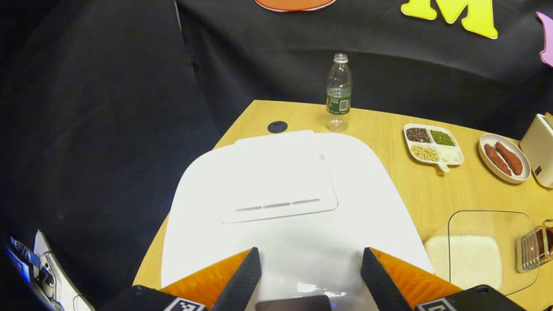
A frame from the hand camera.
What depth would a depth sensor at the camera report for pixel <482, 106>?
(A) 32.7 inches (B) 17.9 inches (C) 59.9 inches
(B) 17.9 inches
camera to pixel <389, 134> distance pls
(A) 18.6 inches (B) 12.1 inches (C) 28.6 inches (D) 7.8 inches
(A) 18.6 inches
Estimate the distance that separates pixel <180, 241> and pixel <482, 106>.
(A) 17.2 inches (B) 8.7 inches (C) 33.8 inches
(C) 33.8 inches
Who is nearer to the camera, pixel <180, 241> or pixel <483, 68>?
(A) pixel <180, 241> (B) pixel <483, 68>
(A) pixel <180, 241>
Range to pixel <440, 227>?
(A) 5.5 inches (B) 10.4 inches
(B) 10.4 inches
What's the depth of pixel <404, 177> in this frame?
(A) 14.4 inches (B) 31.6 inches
(A) 14.4 inches
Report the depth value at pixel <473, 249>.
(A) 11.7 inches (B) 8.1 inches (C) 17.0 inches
(B) 8.1 inches
